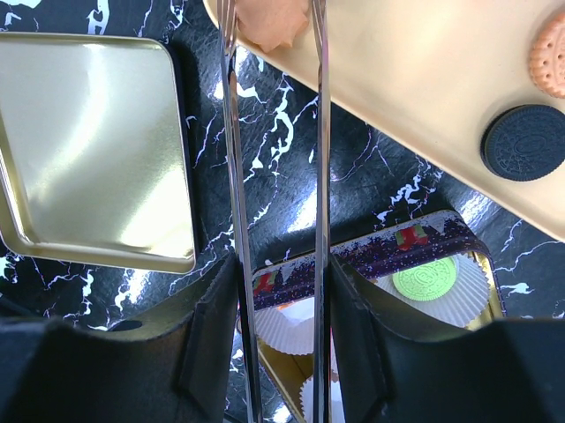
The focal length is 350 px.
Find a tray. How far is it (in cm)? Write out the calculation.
Location: (94, 193)
Edge pixels: (97, 37), (97, 263)
Size in the image = 263 - 37 = 226 px
True size ≈ 18.0 cm
Depth = focal length · true size / size in the image = 350 · 18.0 / 226 = 27.9 cm
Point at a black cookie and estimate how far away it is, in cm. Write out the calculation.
Location: (523, 147)
Edge pixels: (523, 106), (523, 181)
Size in the image = 181 - 106 = 75 px
True size ≈ 4.5 cm
Depth = focal length · true size / size in the image = 350 · 4.5 / 75 = 21.0 cm
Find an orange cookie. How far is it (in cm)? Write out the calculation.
Location: (548, 52)
Edge pixels: (547, 25), (547, 92)
Size in the image = 92 - 25 = 67 px
True size ≈ 3.5 cm
Depth = focal length · true size / size in the image = 350 · 3.5 / 67 = 18.3 cm
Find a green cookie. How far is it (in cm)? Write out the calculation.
Location: (426, 282)
Edge pixels: (398, 291), (456, 273)
Size in the image = √((456 - 398)² + (291 - 273)²) = 61 px
True size ≈ 4.2 cm
Depth = focal length · true size / size in the image = 350 · 4.2 / 61 = 24.1 cm
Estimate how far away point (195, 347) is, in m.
0.076
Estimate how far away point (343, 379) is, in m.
0.105
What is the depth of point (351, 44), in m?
0.205
